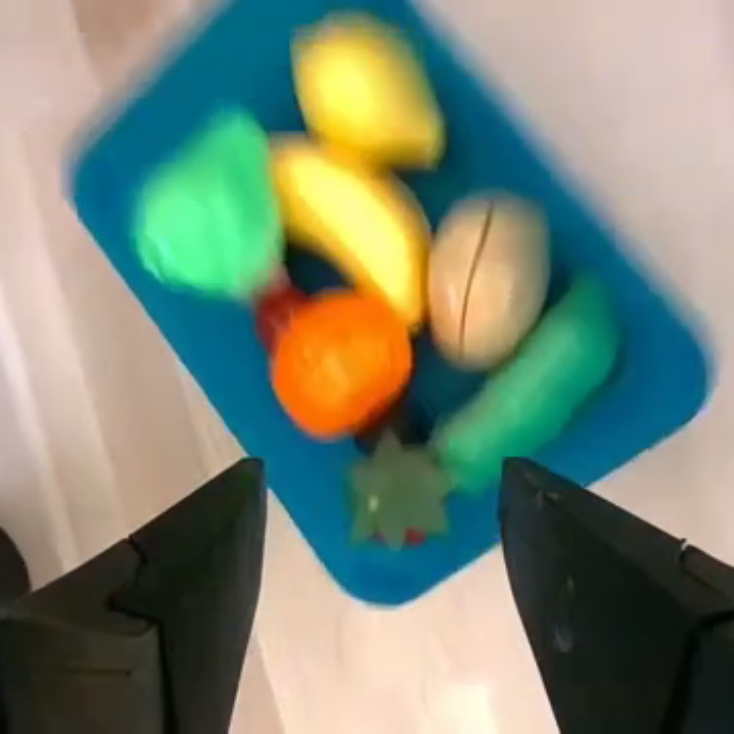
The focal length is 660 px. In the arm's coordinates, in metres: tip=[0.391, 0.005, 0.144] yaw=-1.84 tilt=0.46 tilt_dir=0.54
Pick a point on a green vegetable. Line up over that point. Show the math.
Green vegetable: pixel (522, 406)
Spot straight below the gripper: (475, 423)
Error right in the image ≈ 0.014 m
Error up in the image ≈ 0.006 m
Image right, in the arm's axes = (cos(yaw), sin(yaw)) = (cos(-1.84), sin(-1.84)) = (-0.266, -0.964)
Image up, in the arm's axes = (-sin(yaw), cos(yaw)) = (0.964, -0.266)
Move = error right × image right + error up × image up = 0.014 × (-0.266, -0.964) + 0.006 × (0.964, -0.266) = (0.002, -0.015) m
Target = tip + move = (0.391, 0.005) + (0.002, -0.015) = (0.393, -0.010) m
Distance to move = √(0.002² + (-0.015)²) = 0.015 m
Lined up already (within 0.02 m)? 0.015 < 0.02, so yes
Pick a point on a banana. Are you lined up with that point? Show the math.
Banana: pixel (351, 213)
Spot straight below the gripper: (475, 423)
Error right in the image ≈ -0.042 m
Error up in the image ≈ 0.069 m
Image right, in the arm's axes = (cos(yaw), sin(yaw)) = (cos(-1.84), sin(-1.84)) = (-0.266, -0.964)
Image up, in the arm's axes = (-sin(yaw), cos(yaw)) = (0.964, -0.266)
Move = error right × image right + error up × image up = -0.042 × (-0.266, -0.964) + 0.069 × (0.964, -0.266) = (0.078, 0.022) m
Target = tip + move = (0.391, 0.005) + (0.078, 0.022) = (0.469, 0.027) m
Distance to move = √(0.078² + 0.022²) = 0.081 m
Lined up (within 0.02 m)? 0.081 ≥ 0.02, so no
